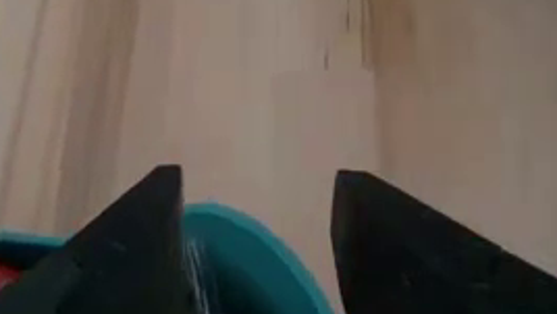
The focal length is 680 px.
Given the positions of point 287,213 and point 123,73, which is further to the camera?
point 123,73

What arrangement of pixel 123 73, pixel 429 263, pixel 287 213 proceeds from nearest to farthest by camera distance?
pixel 429 263
pixel 287 213
pixel 123 73

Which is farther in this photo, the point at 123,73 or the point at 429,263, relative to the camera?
the point at 123,73

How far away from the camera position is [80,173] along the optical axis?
0.290 metres

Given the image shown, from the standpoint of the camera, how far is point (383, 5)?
12.48 inches

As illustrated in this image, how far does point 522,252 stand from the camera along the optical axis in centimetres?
27.2

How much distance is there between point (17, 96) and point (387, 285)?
26.2cm

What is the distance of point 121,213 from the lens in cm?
8.5

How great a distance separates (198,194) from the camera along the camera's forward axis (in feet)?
0.935

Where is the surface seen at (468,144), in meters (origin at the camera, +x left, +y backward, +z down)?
(-0.078, -0.289, -0.006)

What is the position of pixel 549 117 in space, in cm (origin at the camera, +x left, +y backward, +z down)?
(-11.2, -29.2, -1.7)

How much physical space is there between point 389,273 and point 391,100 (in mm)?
218

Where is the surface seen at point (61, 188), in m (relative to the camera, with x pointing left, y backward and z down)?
(0.095, -0.288, 0.014)

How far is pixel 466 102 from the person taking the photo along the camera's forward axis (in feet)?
0.972

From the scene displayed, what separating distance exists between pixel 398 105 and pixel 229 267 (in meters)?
0.145

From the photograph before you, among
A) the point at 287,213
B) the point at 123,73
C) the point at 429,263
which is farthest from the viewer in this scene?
the point at 123,73

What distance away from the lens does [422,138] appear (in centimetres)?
29.1

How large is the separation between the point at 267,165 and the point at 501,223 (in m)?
0.095

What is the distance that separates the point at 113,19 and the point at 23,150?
7.7 cm

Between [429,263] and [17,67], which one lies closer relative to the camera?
[429,263]

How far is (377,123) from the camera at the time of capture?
295mm

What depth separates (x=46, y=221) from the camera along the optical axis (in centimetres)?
28.3

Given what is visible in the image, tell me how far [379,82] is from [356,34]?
0.087 ft
